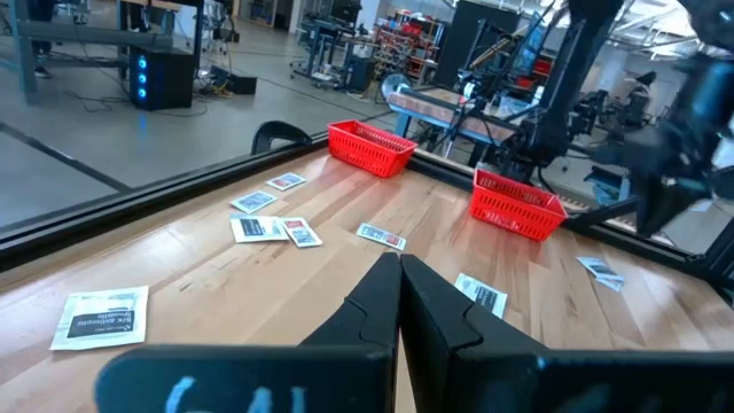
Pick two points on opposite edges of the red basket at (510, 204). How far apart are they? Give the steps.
Physical size ≈ 13.9 cm
Edge pixels: (473, 193), (561, 222)
Size in the image = sqrt((561 - 473)^2 + (222 - 193)^2) = 93 px
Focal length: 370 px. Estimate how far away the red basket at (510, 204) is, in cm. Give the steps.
Depth = focal length * physical size / size in the image = 370 * 13.9 / 93 = 55.3 cm
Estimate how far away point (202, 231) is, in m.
0.384
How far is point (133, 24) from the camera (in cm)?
293.5
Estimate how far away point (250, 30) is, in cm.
434.0
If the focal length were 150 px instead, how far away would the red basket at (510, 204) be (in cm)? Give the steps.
Depth = focal length * physical size / size in the image = 150 * 13.9 / 93 = 22.4 cm
